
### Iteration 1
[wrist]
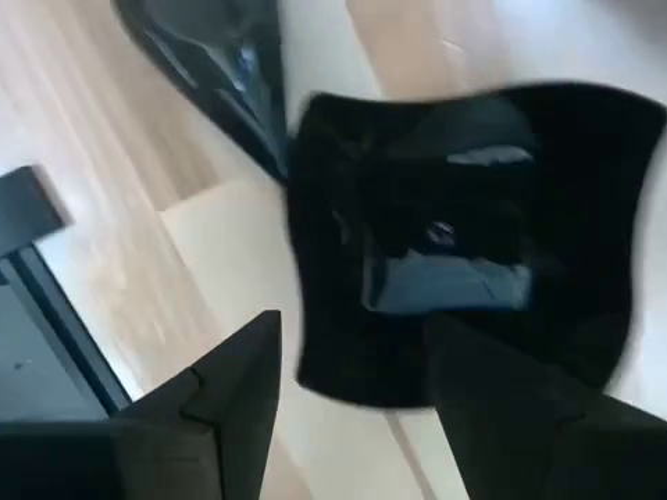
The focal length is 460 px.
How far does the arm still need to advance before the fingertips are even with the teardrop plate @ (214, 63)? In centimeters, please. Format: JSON {"estimate_cm": 4.1}
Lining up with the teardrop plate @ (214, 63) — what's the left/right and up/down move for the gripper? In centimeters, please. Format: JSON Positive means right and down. {"right_cm": -3.7, "down_cm": -6.1}

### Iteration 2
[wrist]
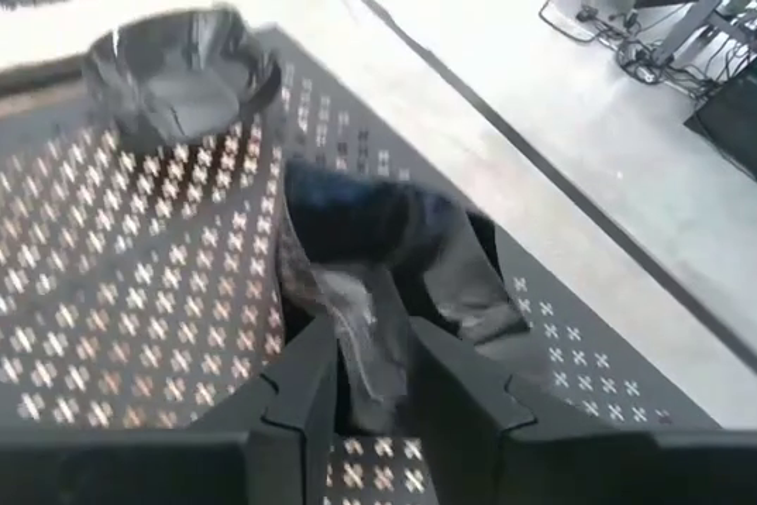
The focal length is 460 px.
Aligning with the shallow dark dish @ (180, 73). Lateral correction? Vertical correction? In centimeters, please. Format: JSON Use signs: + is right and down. {"right_cm": -8.4, "down_cm": -6.0}

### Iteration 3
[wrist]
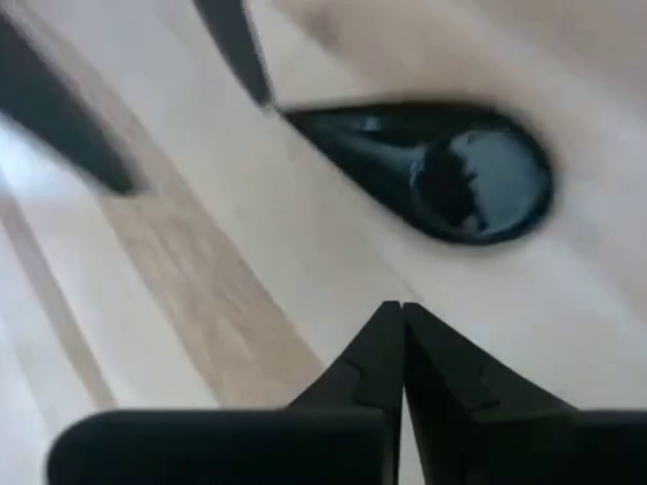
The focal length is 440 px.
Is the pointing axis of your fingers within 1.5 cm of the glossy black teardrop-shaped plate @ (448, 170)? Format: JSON {"estimate": false}

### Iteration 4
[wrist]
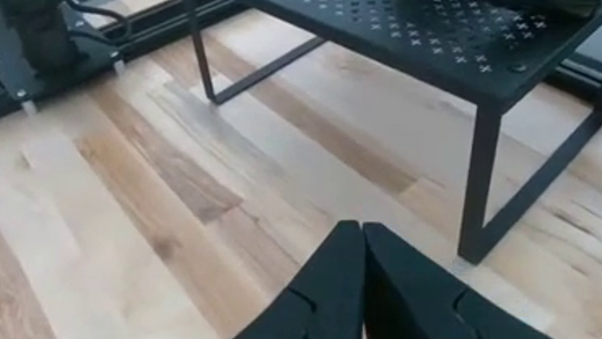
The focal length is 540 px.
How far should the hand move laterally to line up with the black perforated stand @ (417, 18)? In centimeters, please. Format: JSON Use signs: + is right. {"right_cm": 5.8}
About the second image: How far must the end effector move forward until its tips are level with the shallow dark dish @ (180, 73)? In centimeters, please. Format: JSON {"estimate_cm": 15.0}
